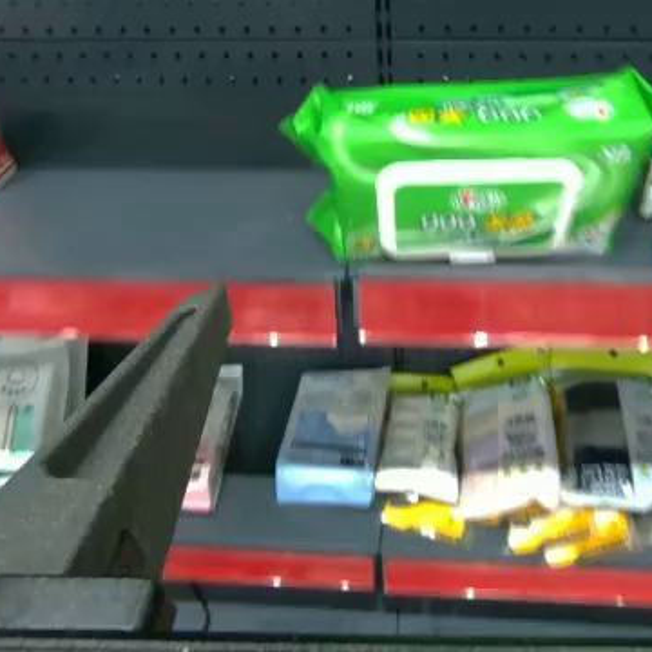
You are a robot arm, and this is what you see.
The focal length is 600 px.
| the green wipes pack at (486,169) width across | 10.6cm |
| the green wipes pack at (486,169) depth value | 32.8cm |
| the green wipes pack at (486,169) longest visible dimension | 18.0cm |
